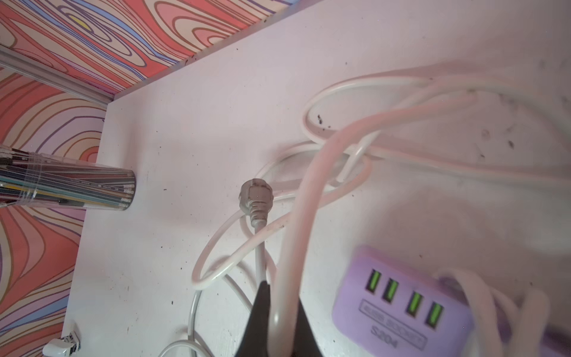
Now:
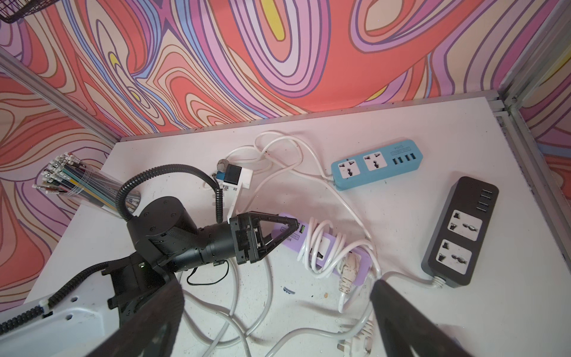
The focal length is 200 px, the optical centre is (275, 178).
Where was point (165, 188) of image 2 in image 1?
[158, 165]
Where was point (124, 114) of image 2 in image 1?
[93, 61]
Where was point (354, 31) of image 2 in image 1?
out of view
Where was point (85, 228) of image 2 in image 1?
[97, 218]
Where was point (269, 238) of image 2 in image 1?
out of view
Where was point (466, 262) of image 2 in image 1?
out of view
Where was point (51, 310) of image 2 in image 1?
moved
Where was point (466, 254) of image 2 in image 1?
out of view
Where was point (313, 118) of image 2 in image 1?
out of view
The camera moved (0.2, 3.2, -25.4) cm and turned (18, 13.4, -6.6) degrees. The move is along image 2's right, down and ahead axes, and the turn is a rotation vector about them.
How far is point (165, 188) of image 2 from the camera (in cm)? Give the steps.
Match in image 1: (158, 165)
Lens distortion: small
With the camera's turn undone = (158, 165) rotated by (-18, -13.4, 6.6) degrees = (79, 213)
Shift in x = 79 - 165 = -86 px
Pixels from centre = 79 - 275 = -196 px
Depth = (focal length * move right - pixels from centre * move ahead) / shift = (200 * 0.2 - (-196) * (-25.4)) / (-86) = (40 - 4978.4) / (-86) = -4938.4 / (-86) = 57.4 cm
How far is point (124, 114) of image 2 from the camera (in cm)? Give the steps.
Match in image 1: (93, 61)
Lens distortion: small, but non-square pixels can throw off triangulation
Estimated depth ~ 68.7 cm
